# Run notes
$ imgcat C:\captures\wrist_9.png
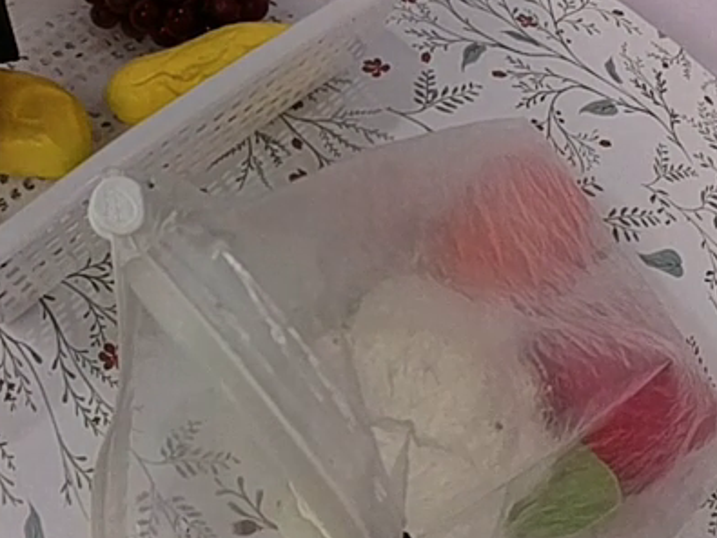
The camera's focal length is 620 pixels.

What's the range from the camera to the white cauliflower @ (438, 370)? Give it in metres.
0.269 m

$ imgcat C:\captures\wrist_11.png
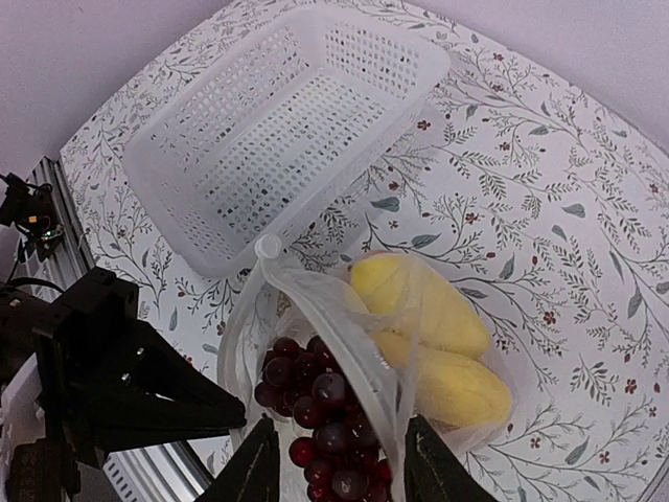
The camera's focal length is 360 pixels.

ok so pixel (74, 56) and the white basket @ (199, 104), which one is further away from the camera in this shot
pixel (74, 56)

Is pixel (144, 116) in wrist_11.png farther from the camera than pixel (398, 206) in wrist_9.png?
yes

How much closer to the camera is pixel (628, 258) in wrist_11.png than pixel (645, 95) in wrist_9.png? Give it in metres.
0.089 m

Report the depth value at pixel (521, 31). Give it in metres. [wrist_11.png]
0.431 m

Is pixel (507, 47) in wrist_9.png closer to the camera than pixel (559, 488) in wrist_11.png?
no

